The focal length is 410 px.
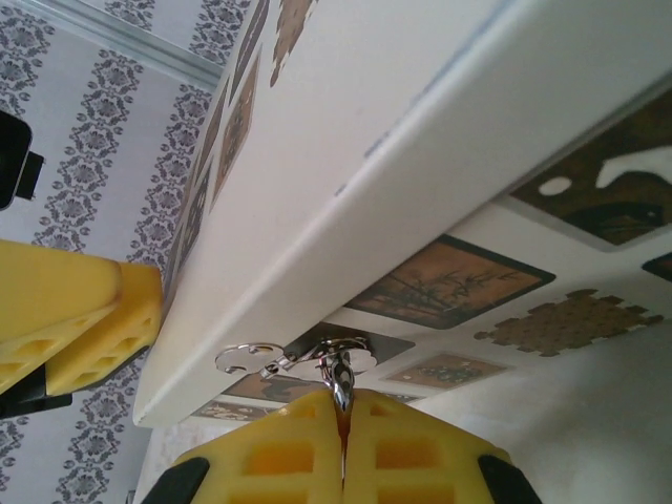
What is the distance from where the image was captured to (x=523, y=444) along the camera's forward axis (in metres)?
0.109

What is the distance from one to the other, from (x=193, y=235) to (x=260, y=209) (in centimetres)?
7.5

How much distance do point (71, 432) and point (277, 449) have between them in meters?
0.740

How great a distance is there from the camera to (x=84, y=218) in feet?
2.195

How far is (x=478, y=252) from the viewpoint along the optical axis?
6.1 cm

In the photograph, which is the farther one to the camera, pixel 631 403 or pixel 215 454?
pixel 631 403

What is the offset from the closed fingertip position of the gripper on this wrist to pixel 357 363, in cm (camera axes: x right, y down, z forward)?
(0.4, -1.0, 0.4)

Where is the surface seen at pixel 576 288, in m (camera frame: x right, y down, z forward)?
(0.042, 0.006, 0.072)

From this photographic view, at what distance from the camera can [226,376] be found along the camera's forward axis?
0.103 metres

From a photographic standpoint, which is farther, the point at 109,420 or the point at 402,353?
the point at 109,420

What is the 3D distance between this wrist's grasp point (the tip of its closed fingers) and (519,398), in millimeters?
54

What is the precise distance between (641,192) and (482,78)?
1.16 inches

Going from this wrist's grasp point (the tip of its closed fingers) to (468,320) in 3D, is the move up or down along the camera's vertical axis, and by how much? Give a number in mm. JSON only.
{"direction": "up", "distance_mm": 22}

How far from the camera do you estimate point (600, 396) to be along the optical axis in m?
0.096

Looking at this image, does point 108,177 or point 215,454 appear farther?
point 108,177

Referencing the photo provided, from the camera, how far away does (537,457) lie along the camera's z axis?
0.344 ft

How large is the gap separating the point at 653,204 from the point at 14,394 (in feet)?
0.676

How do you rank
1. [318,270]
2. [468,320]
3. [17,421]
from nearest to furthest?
[318,270], [468,320], [17,421]

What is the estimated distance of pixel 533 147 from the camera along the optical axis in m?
0.043

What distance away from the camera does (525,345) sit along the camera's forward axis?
98 mm

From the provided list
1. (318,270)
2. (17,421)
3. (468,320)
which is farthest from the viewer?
(17,421)

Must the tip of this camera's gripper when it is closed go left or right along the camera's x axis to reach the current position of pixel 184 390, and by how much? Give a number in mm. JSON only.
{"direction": "left", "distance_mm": 42}

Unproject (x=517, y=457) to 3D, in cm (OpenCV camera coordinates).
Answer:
(4.8, 5.4, 11.0)

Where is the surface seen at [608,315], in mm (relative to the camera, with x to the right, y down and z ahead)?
(56, 12, 84)

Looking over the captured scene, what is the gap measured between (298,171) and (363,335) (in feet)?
0.131

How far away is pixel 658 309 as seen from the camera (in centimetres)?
8.2
